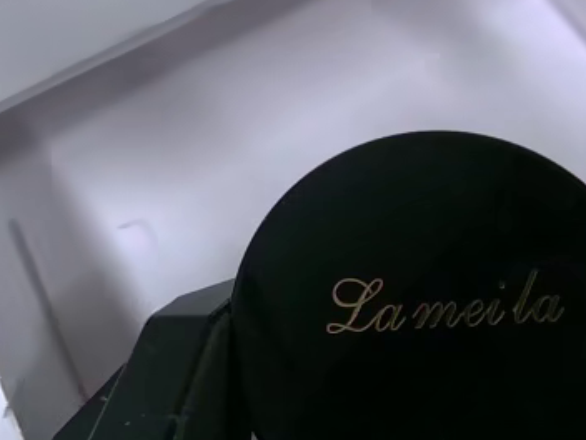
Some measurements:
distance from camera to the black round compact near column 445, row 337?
about 7.5 cm
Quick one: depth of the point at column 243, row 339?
about 7.7 cm
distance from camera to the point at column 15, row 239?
about 13.3 cm
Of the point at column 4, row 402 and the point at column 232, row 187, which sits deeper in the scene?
the point at column 232, row 187
